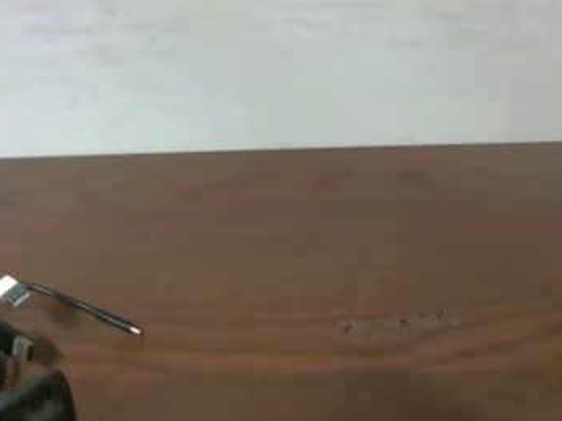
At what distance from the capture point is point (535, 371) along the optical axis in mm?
303

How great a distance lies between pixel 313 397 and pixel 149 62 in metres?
0.425

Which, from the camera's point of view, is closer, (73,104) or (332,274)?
(332,274)

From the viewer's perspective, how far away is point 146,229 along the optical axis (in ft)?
1.601

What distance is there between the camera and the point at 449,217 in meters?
0.466

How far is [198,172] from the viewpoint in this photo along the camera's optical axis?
58.6 centimetres

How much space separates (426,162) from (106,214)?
13.18 inches

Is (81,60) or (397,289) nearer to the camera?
(397,289)

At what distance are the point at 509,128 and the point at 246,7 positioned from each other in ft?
1.060

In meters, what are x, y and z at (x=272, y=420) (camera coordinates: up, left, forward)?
(-0.118, 0.004, 0.291)

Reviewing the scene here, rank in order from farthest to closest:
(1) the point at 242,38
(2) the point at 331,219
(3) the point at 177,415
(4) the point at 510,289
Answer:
(1) the point at 242,38
(2) the point at 331,219
(4) the point at 510,289
(3) the point at 177,415

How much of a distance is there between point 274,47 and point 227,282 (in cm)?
28.5

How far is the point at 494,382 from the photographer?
0.979 ft

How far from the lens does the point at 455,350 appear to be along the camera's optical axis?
324 mm

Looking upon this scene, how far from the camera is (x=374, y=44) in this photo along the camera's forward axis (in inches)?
22.17

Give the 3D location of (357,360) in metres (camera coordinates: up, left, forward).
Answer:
(-0.095, -0.049, 0.325)

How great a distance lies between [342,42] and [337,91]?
52 millimetres

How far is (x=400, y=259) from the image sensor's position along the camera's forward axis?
16.38 inches

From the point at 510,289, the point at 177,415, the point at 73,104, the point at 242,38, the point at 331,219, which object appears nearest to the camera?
the point at 177,415

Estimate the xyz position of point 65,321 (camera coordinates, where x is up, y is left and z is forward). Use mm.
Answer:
(-79, 152, 384)

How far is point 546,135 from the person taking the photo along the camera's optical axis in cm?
59.5

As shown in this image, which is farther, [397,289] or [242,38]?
[242,38]
